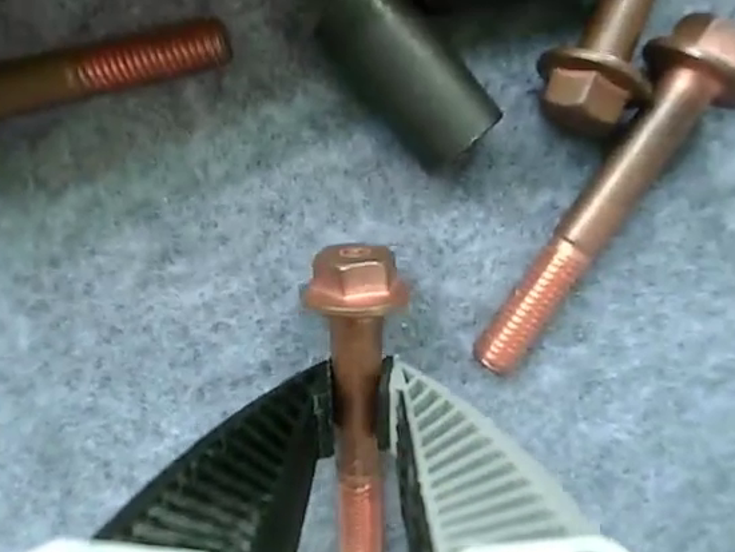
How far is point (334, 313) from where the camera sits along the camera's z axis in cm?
10.4

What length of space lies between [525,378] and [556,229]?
0.03 meters

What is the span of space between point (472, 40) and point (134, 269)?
0.259 feet

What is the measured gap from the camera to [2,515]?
0.13 meters

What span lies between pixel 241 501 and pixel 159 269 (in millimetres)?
53

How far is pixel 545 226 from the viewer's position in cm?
11.9

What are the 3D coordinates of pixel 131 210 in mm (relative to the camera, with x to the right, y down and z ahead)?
(-46, -13, 119)

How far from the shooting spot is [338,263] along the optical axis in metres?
0.10

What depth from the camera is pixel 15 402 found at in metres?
0.12

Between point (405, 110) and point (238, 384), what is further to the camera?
point (238, 384)

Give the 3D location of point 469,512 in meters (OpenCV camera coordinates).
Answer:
(0.014, 0.032, 0.083)

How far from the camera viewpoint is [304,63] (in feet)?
0.37

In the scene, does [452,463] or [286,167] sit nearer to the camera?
[452,463]

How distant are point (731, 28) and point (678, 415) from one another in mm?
75

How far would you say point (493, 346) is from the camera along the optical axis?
115 millimetres

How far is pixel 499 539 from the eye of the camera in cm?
7.9
